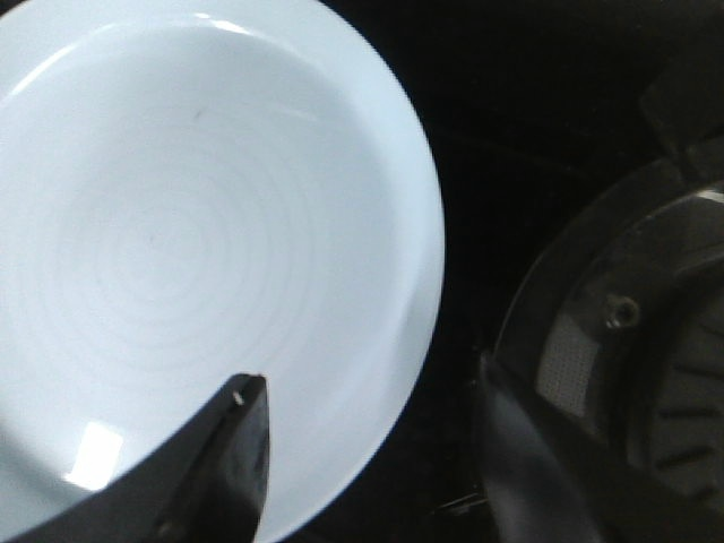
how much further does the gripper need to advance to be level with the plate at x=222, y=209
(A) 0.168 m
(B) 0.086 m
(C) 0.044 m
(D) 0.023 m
B
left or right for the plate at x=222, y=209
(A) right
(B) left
B
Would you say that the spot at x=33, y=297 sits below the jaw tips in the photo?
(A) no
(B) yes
A
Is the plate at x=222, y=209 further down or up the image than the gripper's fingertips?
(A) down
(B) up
B
